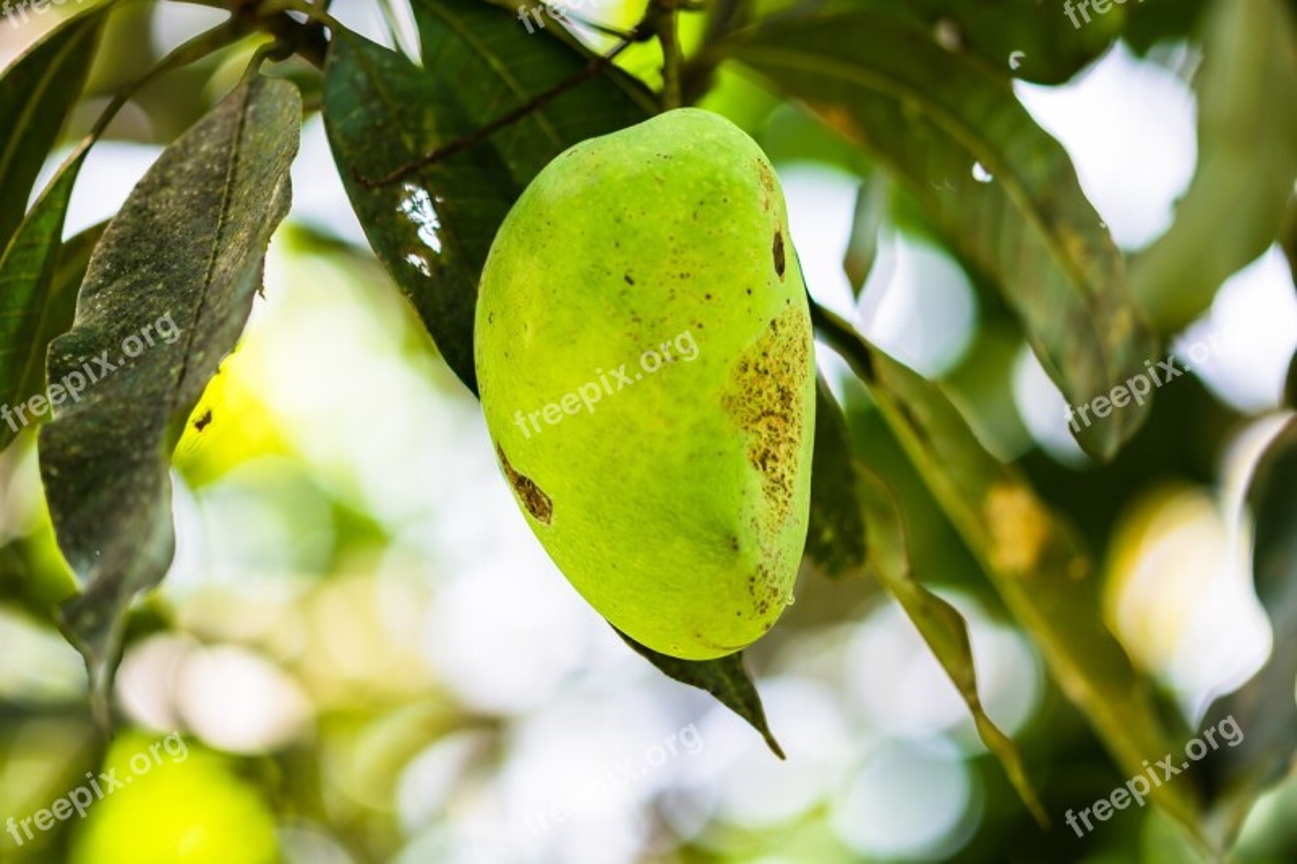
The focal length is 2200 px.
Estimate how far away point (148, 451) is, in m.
0.43
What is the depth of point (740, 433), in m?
0.46
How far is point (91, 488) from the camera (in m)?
0.43
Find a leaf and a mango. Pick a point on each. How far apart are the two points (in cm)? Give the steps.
Leaf: pixel (171, 367), depth ≈ 44.5 cm
Mango: pixel (654, 381), depth ≈ 45.0 cm
Offset across the image ≈ 9.8 cm
Depth offset = 45.0 - 44.5 = 0.5 cm
Distance = √(offset across the image² + depth offset²) = √(9.8² + 0.5²) = 9.8 cm
